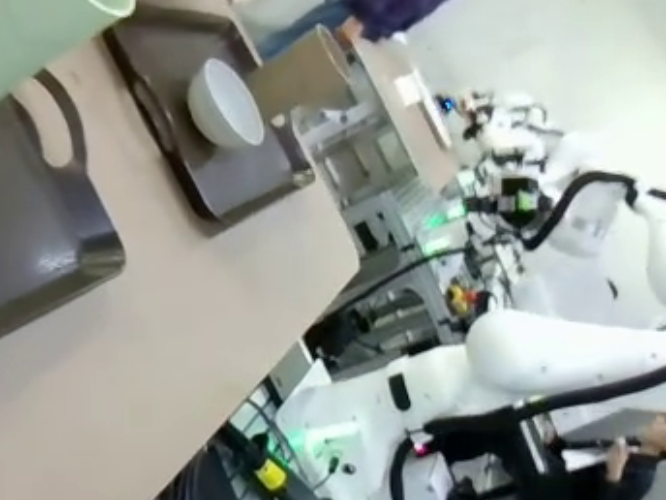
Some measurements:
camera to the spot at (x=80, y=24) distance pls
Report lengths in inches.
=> It's about 15.9 inches away.
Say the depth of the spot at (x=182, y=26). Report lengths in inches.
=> The camera is 38.5 inches from the spot at (x=182, y=26).
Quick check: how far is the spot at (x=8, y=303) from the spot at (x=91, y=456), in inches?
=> ~5.6 inches
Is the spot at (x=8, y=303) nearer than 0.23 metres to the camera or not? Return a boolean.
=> false
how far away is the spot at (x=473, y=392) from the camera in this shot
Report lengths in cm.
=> The camera is 103.2 centimetres from the spot at (x=473, y=392).
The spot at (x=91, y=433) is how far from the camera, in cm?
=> The camera is 52.7 centimetres from the spot at (x=91, y=433).
